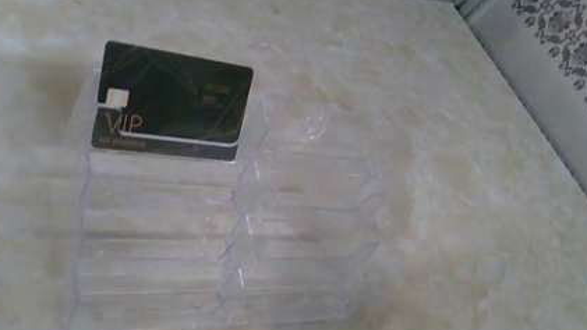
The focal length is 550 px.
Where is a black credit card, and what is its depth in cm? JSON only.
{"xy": [173, 100], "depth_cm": 28.7}
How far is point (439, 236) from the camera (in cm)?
48.4
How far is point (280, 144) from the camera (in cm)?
45.4
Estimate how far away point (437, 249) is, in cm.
47.2
